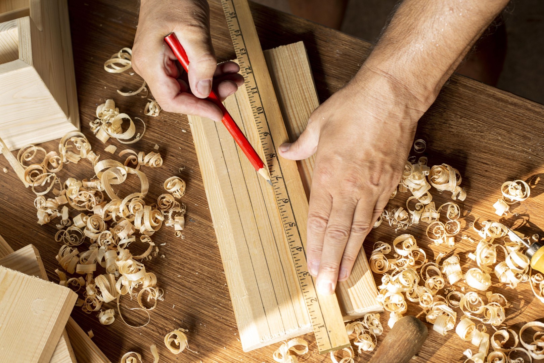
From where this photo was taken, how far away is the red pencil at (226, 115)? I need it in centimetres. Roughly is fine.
51 cm
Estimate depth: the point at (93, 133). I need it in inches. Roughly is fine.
23 in
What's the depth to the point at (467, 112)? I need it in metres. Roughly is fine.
0.56 m
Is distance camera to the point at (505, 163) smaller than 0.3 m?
no
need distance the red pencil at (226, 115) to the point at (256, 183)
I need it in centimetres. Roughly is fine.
7 cm
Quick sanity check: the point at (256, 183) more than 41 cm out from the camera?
yes
